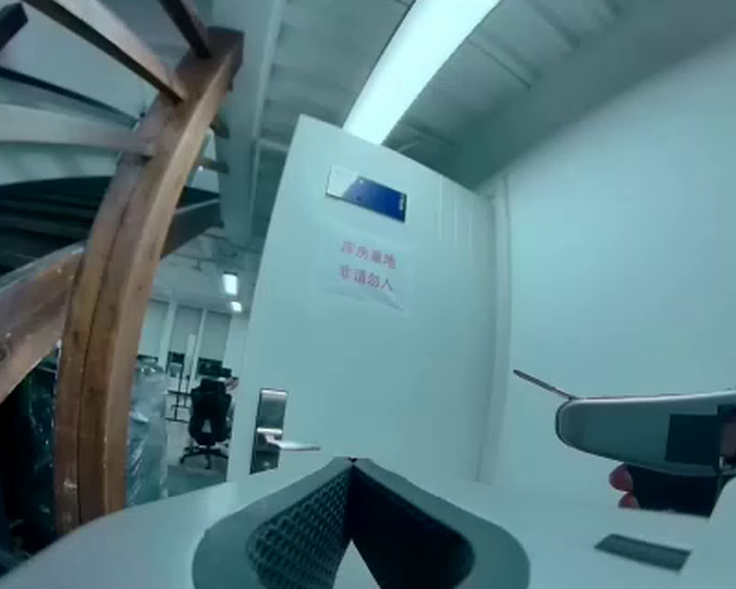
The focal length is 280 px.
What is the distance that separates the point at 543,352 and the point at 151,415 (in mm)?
1570

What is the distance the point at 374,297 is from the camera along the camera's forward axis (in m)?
0.813

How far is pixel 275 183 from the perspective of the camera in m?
2.057

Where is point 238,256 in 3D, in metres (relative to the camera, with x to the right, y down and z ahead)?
(-1.510, -0.466, 3.066)

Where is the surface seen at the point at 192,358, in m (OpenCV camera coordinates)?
(-2.358, 0.819, 3.253)

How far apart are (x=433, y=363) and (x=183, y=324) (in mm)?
3645

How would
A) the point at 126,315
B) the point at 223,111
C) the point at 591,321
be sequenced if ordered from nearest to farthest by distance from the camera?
1. the point at 126,315
2. the point at 591,321
3. the point at 223,111

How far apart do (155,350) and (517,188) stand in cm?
418.4

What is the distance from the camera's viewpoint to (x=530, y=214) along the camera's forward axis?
990mm

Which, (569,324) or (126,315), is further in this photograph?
(569,324)

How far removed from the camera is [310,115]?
4.733ft

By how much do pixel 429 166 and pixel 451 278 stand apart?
3.233ft

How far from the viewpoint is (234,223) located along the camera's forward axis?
2284 millimetres

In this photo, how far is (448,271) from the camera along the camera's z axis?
96.4 cm

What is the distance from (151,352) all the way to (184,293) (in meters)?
0.969

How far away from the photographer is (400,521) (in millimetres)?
69

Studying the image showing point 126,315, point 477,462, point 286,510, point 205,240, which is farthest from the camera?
point 205,240

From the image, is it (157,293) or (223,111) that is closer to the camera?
(223,111)

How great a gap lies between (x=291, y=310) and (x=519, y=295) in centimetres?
79.9

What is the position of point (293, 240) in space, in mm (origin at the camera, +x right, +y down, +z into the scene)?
(-200, -150, 737)

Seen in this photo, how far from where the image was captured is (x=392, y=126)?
1.108 meters

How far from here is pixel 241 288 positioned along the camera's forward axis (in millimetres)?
3305

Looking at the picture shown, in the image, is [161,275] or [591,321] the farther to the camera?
[161,275]
